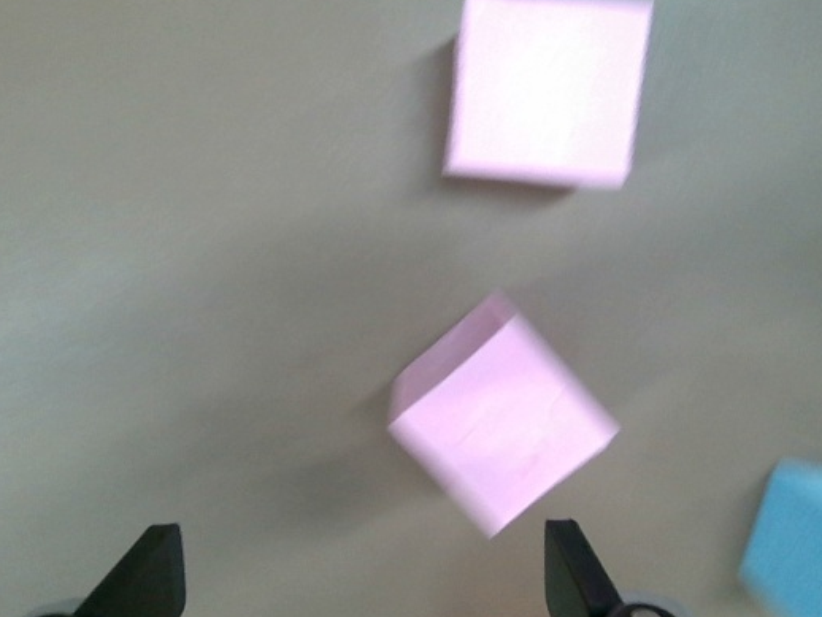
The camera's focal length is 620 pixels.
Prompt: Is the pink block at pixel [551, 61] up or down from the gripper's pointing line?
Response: up

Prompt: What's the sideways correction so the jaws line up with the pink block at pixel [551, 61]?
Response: right by 2.4 in

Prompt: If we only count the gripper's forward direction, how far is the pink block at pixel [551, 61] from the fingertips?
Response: roughly 2.5 in

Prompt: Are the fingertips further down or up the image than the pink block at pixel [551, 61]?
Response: down

